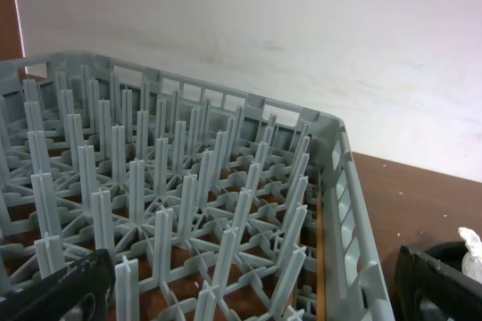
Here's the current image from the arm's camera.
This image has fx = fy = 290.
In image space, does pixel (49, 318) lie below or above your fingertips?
Below
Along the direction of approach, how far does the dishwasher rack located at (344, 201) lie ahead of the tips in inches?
7.3 inches
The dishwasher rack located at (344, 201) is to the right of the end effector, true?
Yes
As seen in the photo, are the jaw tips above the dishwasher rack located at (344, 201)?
No
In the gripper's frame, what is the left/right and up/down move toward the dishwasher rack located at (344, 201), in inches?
Right by 3.7 inches / down by 4.0 inches
